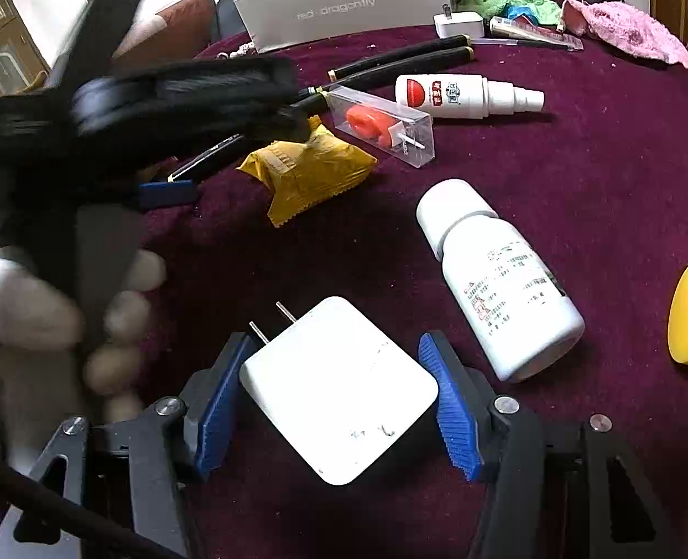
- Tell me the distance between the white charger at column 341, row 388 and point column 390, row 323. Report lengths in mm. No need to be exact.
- 44 mm
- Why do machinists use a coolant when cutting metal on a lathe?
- Coolant carries heat away from the cut, which helps the tool last longer and improves the finish.
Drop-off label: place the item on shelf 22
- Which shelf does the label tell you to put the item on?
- Shelf 22
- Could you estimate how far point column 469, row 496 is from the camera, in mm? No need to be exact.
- 91 mm
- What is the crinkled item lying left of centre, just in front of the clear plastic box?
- It looks like a small yellow wrapped packet.
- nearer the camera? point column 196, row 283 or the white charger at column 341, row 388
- the white charger at column 341, row 388
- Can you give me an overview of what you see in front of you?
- I see a table covered with a dark purple cloth, with a white plug-in charger between two blue-padded gripper jaws. Around it are white bottles, a yellow packet, black pens and a clear box with something red-orange inside. A blurry hand and dark equipment are on the left, and crumpled cloths lie at the back.
